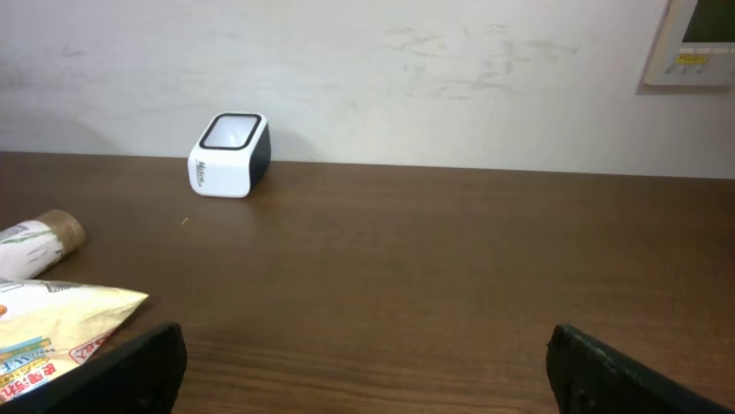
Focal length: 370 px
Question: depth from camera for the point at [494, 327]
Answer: 31.8 centimeters.

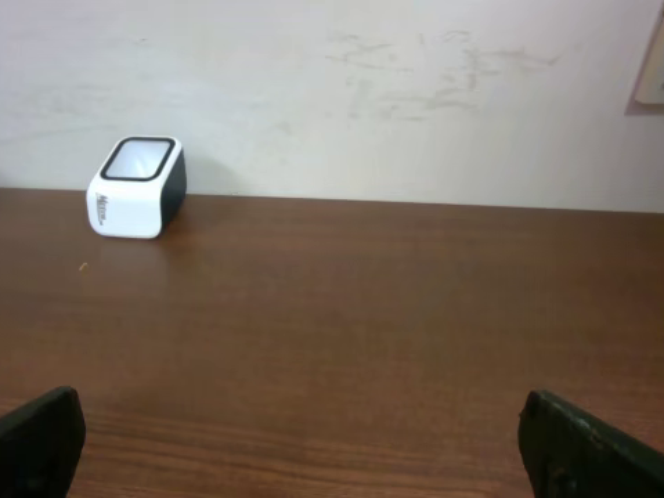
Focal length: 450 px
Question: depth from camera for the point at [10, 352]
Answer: 34.1 centimeters.

